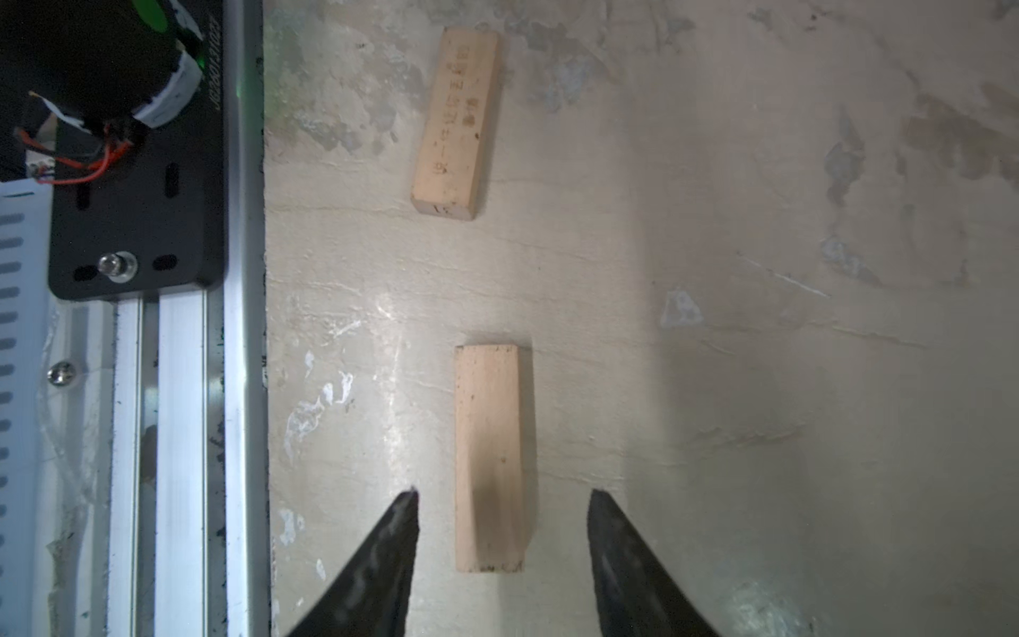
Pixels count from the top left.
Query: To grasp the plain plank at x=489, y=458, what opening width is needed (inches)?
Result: approximately 0.9 in
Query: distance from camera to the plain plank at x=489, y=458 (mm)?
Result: approximately 130 mm
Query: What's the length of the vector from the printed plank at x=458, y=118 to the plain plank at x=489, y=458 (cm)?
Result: approximately 12.7 cm
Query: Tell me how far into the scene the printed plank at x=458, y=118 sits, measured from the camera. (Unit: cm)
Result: approximately 14.8 cm
